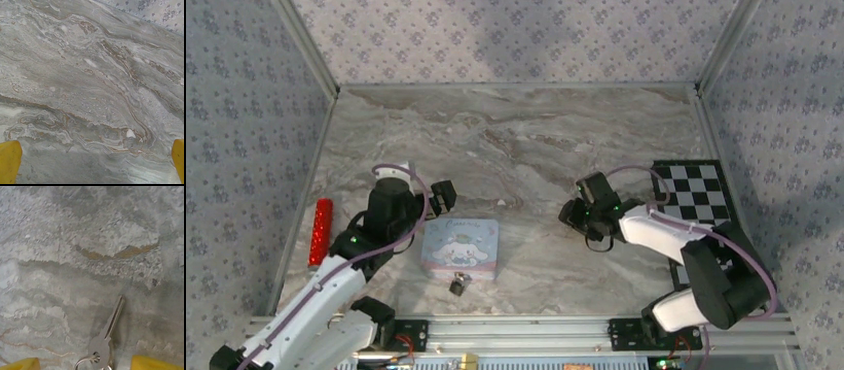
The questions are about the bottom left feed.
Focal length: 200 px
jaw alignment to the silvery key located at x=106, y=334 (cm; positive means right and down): [+1.1, -0.7]
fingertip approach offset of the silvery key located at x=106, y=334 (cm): 1.5
